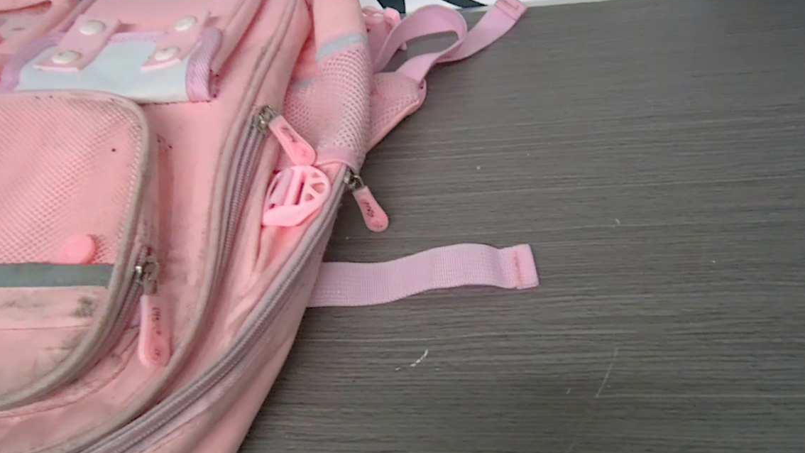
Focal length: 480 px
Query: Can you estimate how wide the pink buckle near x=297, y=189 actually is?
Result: 3 cm
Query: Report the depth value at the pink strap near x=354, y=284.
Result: 27 cm
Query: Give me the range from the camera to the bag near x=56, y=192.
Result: 22 cm
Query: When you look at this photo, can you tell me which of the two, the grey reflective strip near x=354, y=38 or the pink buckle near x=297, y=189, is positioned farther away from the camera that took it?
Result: the grey reflective strip
